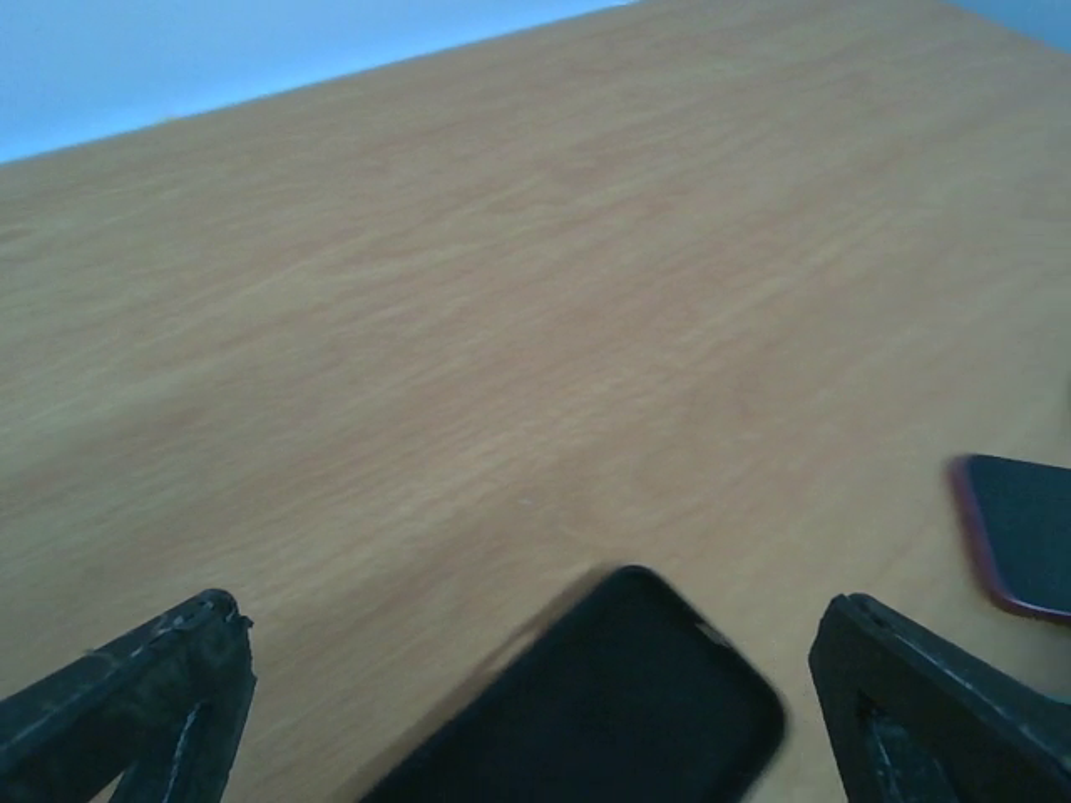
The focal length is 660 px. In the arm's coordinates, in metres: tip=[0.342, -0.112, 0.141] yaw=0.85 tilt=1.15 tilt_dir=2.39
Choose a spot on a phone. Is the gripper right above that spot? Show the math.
Phone: at (1013, 501)
Spot straight below the gripper: (504, 792)
Offset right in the image ≈ 0.211 m
Offset up in the image ≈ 0.110 m
Image right, in the arm's axes = (cos(yaw), sin(yaw)) = (cos(0.85), sin(0.85)) = (0.660, 0.751)
Image up, in the arm's axes = (-sin(yaw), cos(yaw)) = (-0.751, 0.660)
Move = offset right * image right + offset up * image up = 0.211 * (0.660, 0.751) + 0.110 * (-0.751, 0.660) = (0.057, 0.231) m
Target = tip + move = (0.342, -0.112) + (0.057, 0.231) = (0.399, 0.119) m
Distance to move = sqrt(0.057^2 + 0.231^2) = 0.238 m
Lined up (within 0.02 m)? 0.238 >= 0.02, so no
